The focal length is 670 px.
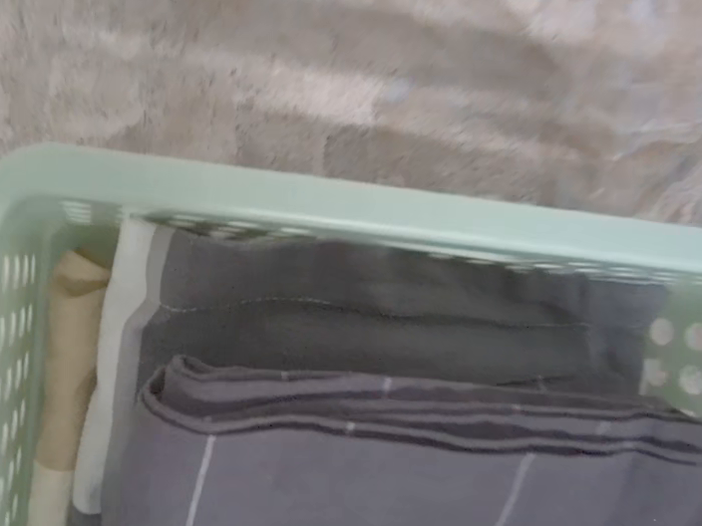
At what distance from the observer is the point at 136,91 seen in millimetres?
227

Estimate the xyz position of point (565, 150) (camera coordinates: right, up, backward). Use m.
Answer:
(0.082, 0.042, -0.285)

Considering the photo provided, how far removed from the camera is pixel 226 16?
0.237m

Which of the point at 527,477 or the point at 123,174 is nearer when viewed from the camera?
the point at 123,174

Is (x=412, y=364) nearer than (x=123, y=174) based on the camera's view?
No

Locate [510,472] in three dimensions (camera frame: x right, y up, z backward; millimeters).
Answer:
(41, -54, -195)

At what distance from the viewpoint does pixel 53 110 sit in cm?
21.8

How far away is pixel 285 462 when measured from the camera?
0.172 meters

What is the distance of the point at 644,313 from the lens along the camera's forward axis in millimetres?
259

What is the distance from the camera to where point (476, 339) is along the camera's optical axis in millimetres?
227

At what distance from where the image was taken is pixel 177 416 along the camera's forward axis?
162mm

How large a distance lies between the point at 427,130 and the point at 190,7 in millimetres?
99

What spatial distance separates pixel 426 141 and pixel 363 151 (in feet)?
0.084

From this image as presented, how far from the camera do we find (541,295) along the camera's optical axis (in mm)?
243

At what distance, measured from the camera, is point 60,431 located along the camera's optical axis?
201 millimetres

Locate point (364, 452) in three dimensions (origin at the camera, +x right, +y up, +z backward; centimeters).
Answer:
(0.2, -4.7, -17.9)

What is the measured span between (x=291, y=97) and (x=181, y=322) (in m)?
0.099

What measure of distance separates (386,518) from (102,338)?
9.2 cm

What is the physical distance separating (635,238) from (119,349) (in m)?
0.148

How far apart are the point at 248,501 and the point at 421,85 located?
0.529ft
